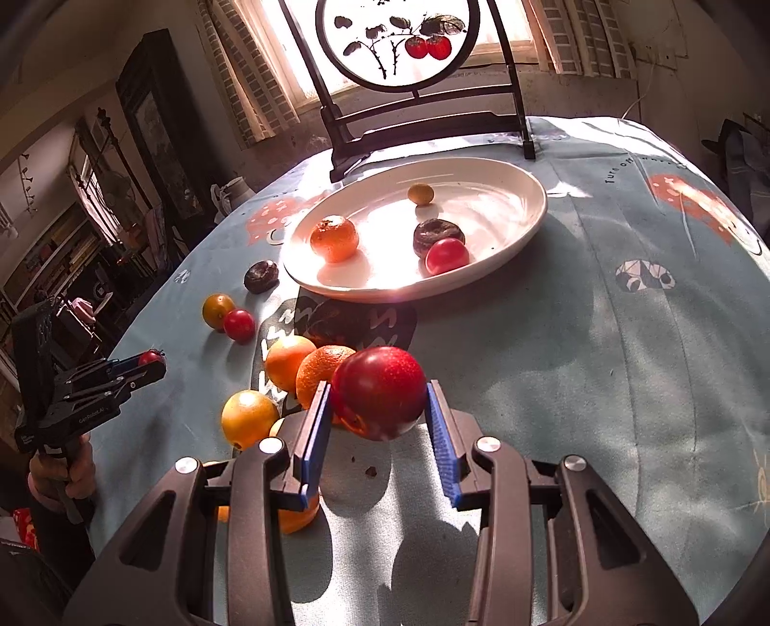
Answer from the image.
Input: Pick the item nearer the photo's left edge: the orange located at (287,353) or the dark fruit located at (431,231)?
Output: the orange
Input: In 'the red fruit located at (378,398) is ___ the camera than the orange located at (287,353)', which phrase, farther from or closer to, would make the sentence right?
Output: closer to
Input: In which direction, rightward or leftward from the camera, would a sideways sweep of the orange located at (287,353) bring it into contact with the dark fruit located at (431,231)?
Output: rightward
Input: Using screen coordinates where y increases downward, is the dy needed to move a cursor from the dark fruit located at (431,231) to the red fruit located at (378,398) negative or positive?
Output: positive
